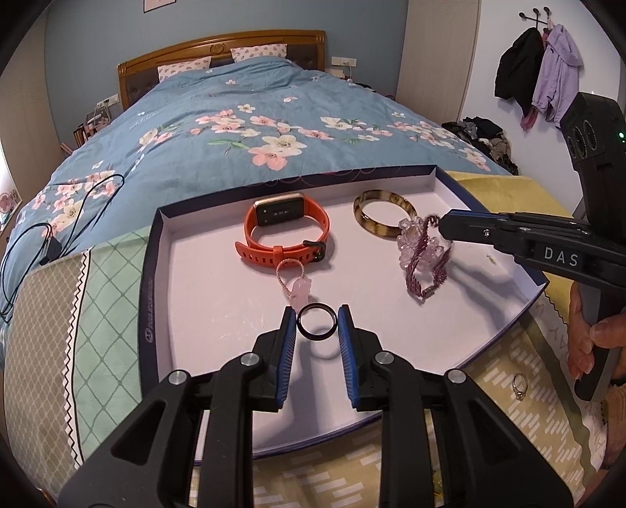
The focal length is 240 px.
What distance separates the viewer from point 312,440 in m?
0.076

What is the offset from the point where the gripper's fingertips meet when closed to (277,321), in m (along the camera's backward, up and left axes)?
(-0.015, -0.008, 0.024)

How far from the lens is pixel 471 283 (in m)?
0.171

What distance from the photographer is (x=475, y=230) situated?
0.134 m

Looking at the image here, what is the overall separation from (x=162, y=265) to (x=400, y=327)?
17.6cm

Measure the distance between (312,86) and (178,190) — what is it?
43.07 inches

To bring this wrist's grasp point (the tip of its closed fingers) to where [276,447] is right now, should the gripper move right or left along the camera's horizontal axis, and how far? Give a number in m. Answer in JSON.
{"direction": "left", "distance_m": 0.020}

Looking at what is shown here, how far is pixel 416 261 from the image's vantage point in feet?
0.535

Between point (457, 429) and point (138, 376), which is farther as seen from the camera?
point (138, 376)

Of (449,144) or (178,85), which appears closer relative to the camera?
(449,144)

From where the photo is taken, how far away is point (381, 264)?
180 millimetres

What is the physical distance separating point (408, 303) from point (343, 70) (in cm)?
240.1

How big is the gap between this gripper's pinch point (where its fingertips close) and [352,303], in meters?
0.036

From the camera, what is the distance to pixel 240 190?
0.627 feet

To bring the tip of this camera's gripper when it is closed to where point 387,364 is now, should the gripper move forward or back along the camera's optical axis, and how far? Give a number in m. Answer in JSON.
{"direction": "back", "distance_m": 0.057}

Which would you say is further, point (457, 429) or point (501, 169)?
point (501, 169)

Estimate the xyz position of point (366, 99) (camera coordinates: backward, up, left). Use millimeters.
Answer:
(-937, 706, -236)

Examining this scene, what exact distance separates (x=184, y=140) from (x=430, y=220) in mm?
501

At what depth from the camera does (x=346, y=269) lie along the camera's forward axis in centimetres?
17.5

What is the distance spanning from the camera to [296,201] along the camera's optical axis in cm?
19.0

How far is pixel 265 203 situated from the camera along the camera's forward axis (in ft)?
0.604

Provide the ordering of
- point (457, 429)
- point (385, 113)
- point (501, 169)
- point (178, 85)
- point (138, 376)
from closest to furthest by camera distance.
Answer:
point (457, 429), point (138, 376), point (501, 169), point (385, 113), point (178, 85)

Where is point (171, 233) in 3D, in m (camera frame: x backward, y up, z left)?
(-0.181, 0.016, 0.125)

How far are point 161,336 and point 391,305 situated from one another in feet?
0.498

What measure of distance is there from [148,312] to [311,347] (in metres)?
0.101

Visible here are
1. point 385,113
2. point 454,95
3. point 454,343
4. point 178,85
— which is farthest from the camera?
point 454,95

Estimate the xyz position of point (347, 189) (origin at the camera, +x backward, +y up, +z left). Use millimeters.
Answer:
(-225, 60, -30)
